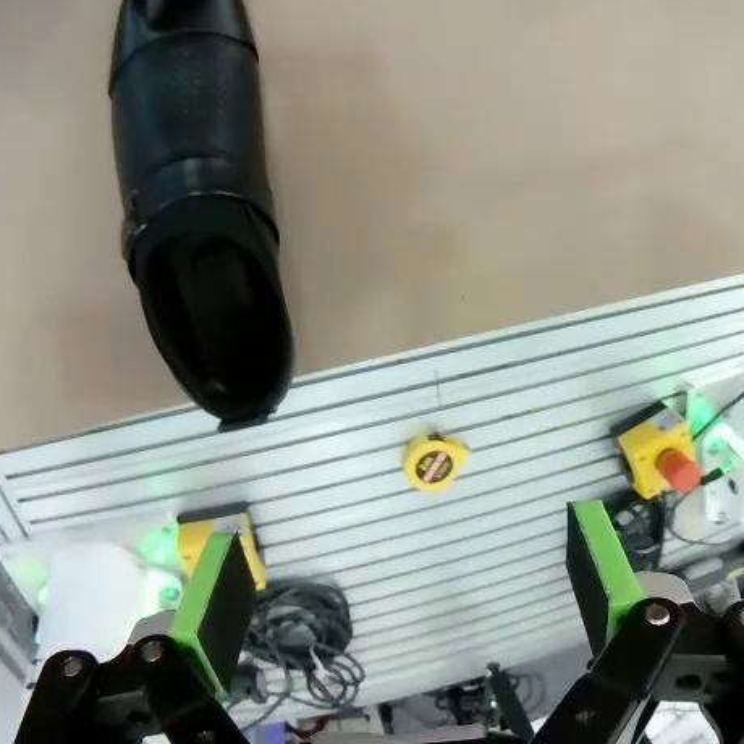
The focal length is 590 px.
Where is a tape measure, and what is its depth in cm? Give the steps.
Pixel: (434, 461)
Edges: (403, 457), (462, 467)
Span in pixels = sqrt((462 - 403)^2 + (467 - 457)^2) = 60 px
Real span: about 6.3 cm
Distance = focal length * real span / span in pixels = 590 * 6.3 / 60 = 62.0 cm
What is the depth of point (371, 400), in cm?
56.9
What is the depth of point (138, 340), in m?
0.355
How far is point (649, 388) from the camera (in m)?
0.633
